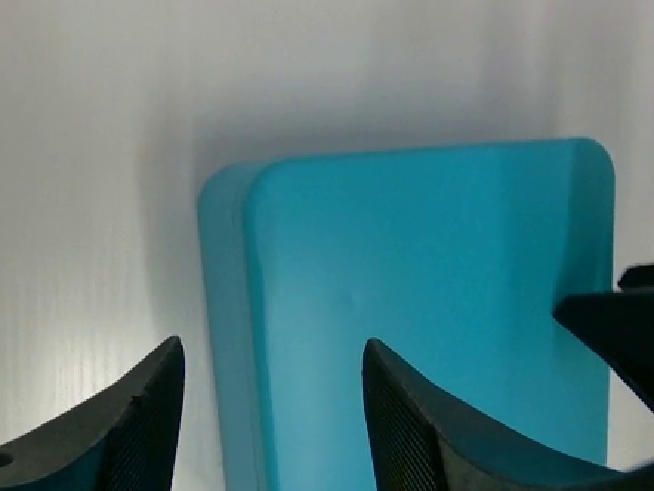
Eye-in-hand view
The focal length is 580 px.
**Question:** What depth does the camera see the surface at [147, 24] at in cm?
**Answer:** Looks like 24.2 cm.

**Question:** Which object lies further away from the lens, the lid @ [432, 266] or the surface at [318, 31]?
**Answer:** The surface at [318, 31] is the more distant one.

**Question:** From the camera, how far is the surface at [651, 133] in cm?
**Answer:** Roughly 38.4 cm.

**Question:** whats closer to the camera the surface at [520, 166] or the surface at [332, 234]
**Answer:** The nearer one is the surface at [332, 234].

